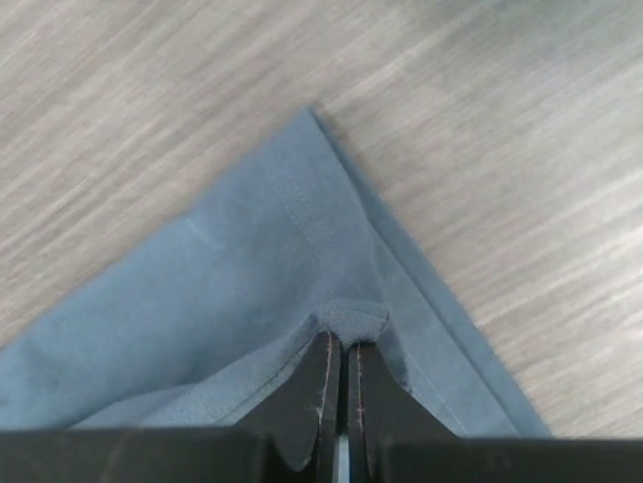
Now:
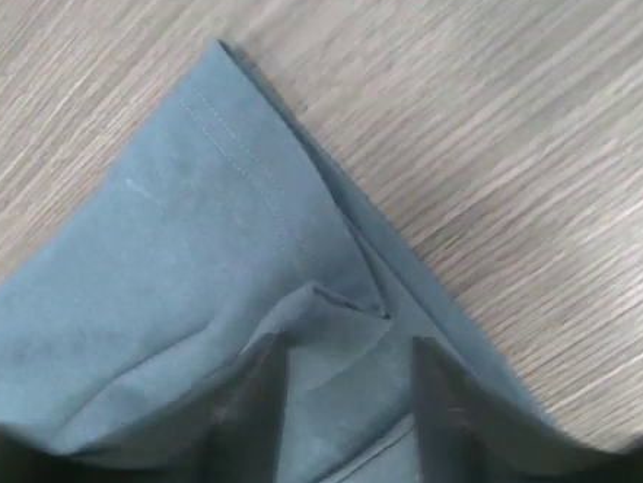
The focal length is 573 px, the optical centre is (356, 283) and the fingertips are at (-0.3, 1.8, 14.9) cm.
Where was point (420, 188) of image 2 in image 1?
[493, 277]
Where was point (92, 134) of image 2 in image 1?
[160, 178]
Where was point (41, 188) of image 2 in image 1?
[99, 223]
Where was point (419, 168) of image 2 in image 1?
[494, 257]
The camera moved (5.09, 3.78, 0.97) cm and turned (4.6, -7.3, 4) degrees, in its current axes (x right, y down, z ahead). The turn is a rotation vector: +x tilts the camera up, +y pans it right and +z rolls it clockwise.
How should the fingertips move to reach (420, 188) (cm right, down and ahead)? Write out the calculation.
Match in image 1: (493, 277)
Lens distortion: small
With the camera's turn undone = (493, 277) rotated by (-4.6, 7.3, -4) degrees = (574, 311)
Disparity in x = 574 - 420 = 154 px
Pixels from centre = 574 - 356 = 218 px
Depth = (focal length * move right - pixels from centre * move ahead) / disparity = (573 * 5.09 - 218 * 0.97) / 154 = (2916.57 - 211.46) / 154 = 2705.11 / 154 = 17.6 cm
Right of the camera = (x - centre x) * depth / focal length = (420 - 356) * 17.6 / 573 = 2.0 cm
Down from the camera = (y - centre y) * depth / focal length = (188 - 283) * 17.6 / 573 = -2.9 cm
Offset = (right, down, depth) - fingertips = (2.0, -2.9, 17.6) - (-0.3, 1.8, 14.9) = (2.3, -4.7, 2.7) cm
Between the fingers? no
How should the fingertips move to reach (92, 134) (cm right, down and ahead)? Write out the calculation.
Match in image 1: (160, 178)
Lens distortion: small
With the camera's turn undone = (160, 178) rotated by (-4.6, 7.3, -4) degrees = (235, 239)
Disparity in x = 235 - 92 = 143 px
Pixels from centre = 235 - 356 = -121 px
Depth = (focal length * move right - pixels from centre * move ahead) / disparity = (573 * 5.09 - (-121) * 0.97) / 143 = (2916.57 - (-117.37)) / 143 = 3033.94 / 143 = 21.2 cm
Right of the camera = (x - centre x) * depth / focal length = (92 - 356) * 21.2 / 573 = -9.8 cm
Down from the camera = (y - centre y) * depth / focal length = (134 - 283) * 21.2 / 573 = -5.5 cm
Offset = (right, down, depth) - fingertips = (-9.8, -5.5, 21.2) - (-0.3, 1.8, 14.9) = (-9.5, -7.3, 6.3) cm
Between the fingers? no
